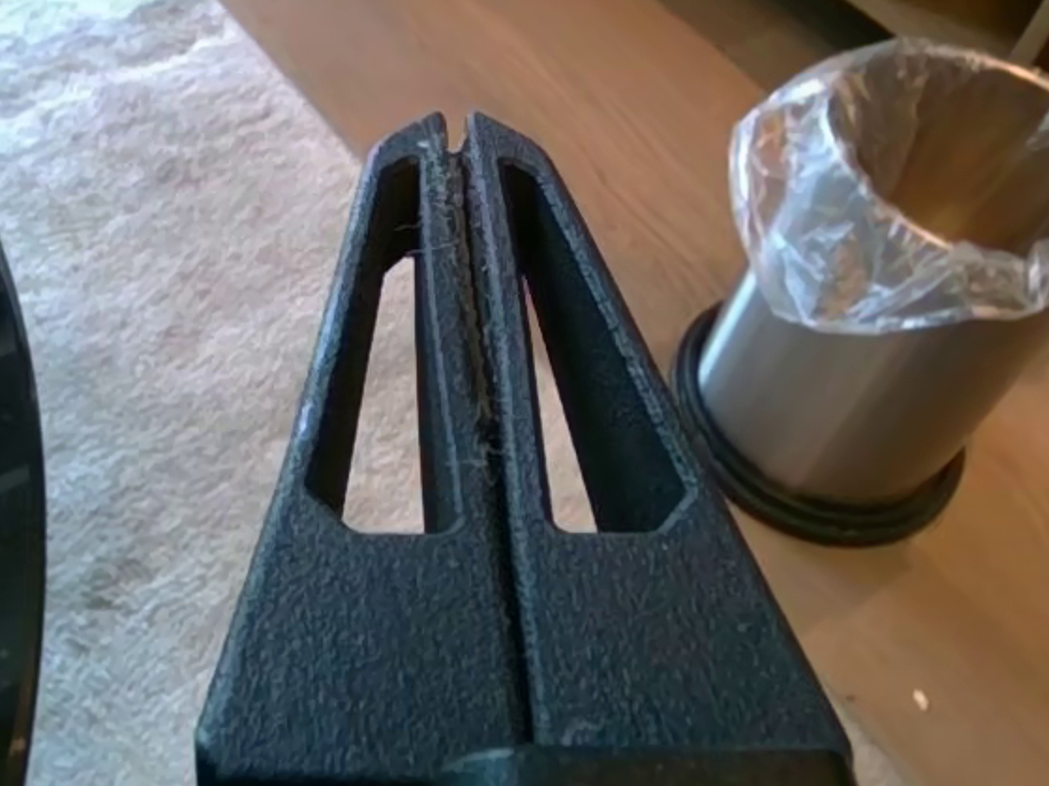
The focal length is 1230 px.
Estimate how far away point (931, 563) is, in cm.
89.2
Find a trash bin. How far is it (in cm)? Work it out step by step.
Position in the image: (944, 188)
Endpoints: (857, 543), (990, 56)
Apparent span = √((990 − 857)² + (543 − 56)²) = 505 px
Actual span ≈ 35.5 cm
Distance from the camera = focal length × actual span / apparent span = 1230 × 35.5 / 505 = 86.5 cm
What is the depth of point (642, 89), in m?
1.226
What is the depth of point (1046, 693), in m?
0.833
